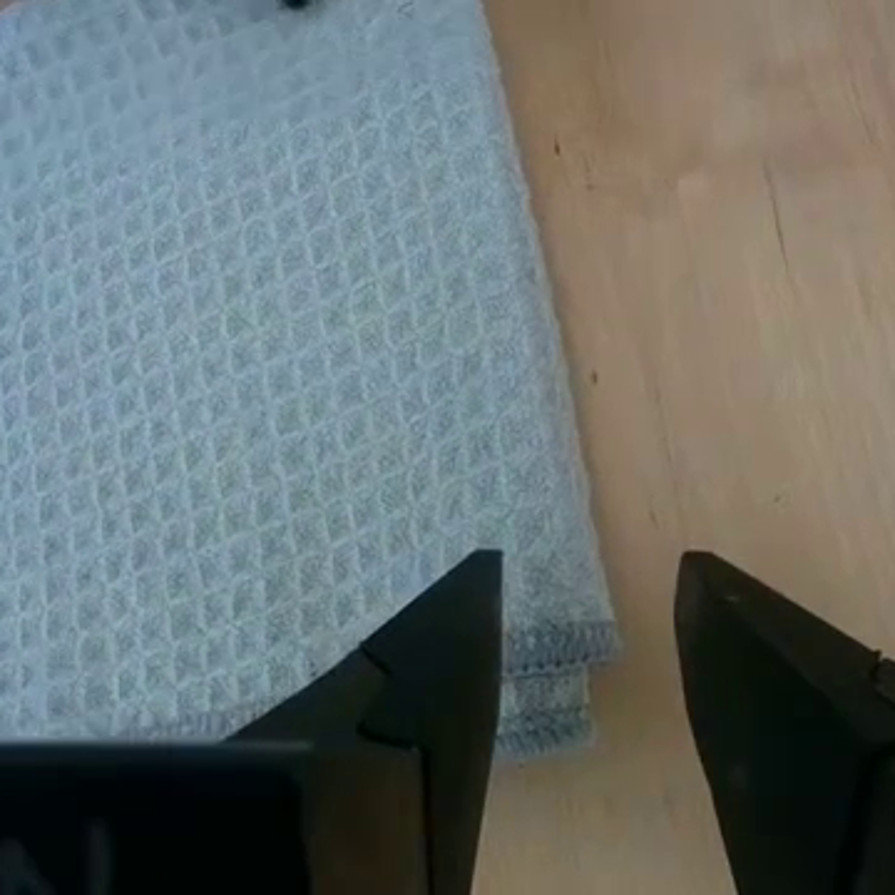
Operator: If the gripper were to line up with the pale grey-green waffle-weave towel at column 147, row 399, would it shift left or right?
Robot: left
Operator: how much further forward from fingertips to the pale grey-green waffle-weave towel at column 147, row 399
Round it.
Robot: 6 cm
